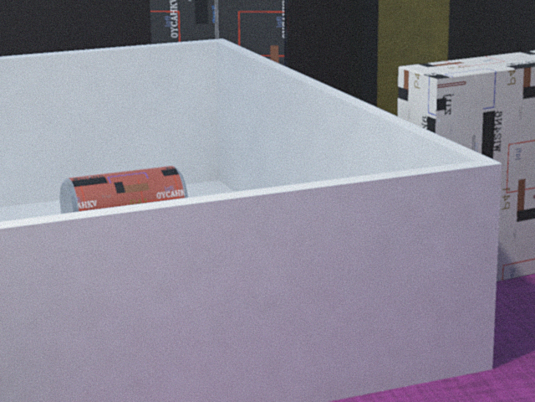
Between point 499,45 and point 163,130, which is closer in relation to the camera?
point 163,130

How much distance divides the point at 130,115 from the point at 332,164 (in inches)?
13.10

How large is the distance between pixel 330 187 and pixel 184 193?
16.86 inches

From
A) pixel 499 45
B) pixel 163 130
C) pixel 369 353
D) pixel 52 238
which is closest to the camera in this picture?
pixel 52 238

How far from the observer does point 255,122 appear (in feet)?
4.616

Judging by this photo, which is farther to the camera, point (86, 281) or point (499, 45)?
point (499, 45)

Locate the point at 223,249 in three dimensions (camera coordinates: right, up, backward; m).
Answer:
(-0.031, -0.034, -0.907)

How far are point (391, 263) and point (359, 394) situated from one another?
10.5 centimetres

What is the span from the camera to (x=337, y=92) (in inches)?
48.15

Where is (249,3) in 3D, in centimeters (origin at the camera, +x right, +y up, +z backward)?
(-2.2, 24.2, -158.4)

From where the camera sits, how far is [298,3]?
1.952 m

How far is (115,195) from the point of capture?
1308mm

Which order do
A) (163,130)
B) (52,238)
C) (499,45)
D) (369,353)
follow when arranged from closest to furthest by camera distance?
(52,238)
(369,353)
(163,130)
(499,45)

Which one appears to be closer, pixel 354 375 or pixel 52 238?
pixel 52 238

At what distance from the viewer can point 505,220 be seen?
119.9 cm

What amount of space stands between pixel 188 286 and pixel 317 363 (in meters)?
0.125

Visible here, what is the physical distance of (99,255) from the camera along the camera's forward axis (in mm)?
871

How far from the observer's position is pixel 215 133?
1.522 m

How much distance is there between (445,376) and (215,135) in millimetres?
590

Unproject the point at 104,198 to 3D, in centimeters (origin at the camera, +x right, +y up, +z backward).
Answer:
(-16.4, 0.2, -130.4)

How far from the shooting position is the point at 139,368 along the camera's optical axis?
35.67 inches

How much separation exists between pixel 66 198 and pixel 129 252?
0.452m

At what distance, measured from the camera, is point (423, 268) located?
3.203 ft
